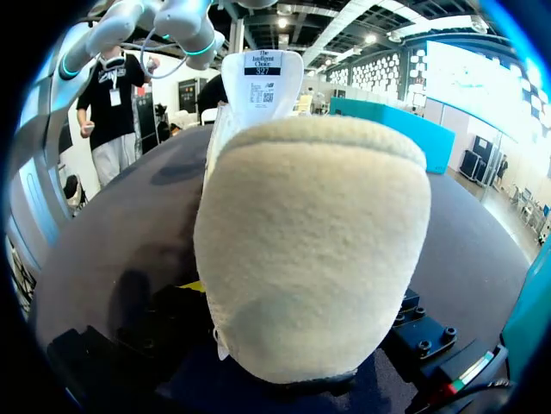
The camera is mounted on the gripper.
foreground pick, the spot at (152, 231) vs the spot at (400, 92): spot at (152, 231)
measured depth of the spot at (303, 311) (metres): 0.04
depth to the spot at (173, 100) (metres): 3.24
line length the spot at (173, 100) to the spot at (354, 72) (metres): 5.96
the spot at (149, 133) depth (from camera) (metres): 2.06
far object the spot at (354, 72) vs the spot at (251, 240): spot at (354, 72)
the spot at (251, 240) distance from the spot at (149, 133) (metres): 3.24
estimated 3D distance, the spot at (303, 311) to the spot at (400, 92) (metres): 7.14
